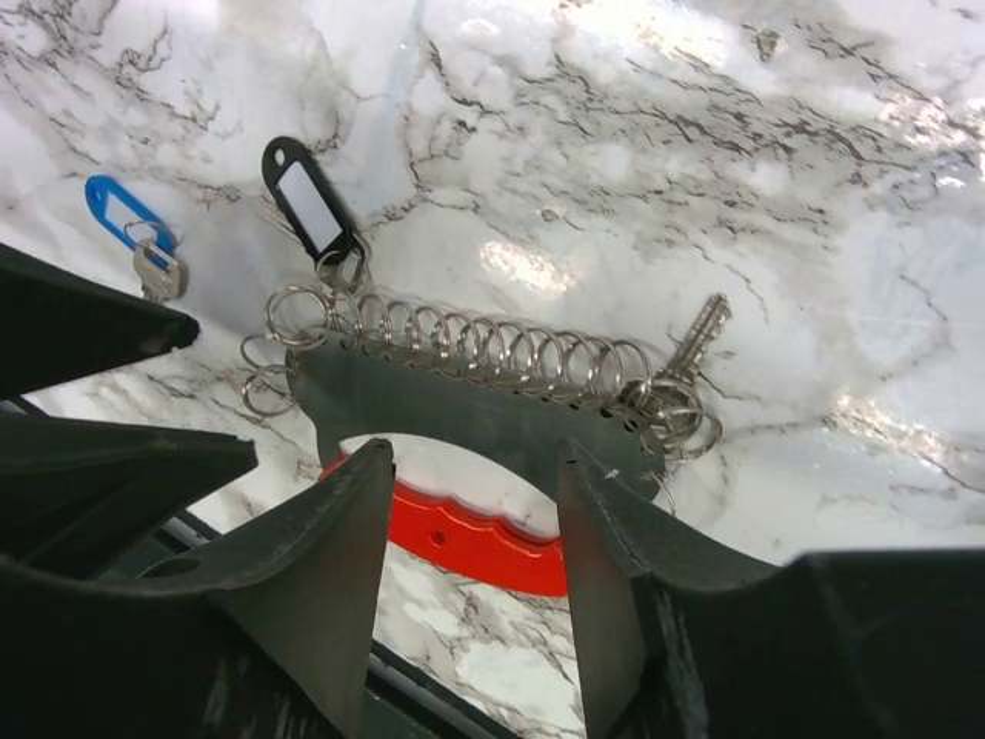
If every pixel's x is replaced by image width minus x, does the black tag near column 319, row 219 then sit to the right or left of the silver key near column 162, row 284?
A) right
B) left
B
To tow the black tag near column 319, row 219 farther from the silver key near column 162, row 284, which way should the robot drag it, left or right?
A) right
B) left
A
